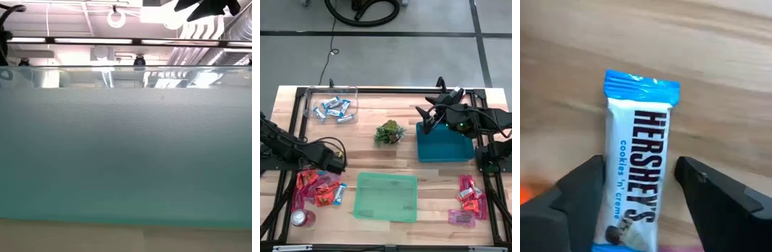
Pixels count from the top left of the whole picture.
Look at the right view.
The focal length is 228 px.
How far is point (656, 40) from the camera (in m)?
0.10
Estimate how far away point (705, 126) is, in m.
0.11
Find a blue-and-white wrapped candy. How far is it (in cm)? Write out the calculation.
Pixel: (637, 168)
Edge pixels: (604, 158), (665, 166)
Apparent span = sqrt((665 - 604)**2 + (166 - 158)**2) = 62 px
Real span ~ 2.5 cm
Depth = focal length * real span / apparent span = 228 * 2.5 / 62 = 9.2 cm
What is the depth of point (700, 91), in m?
0.10
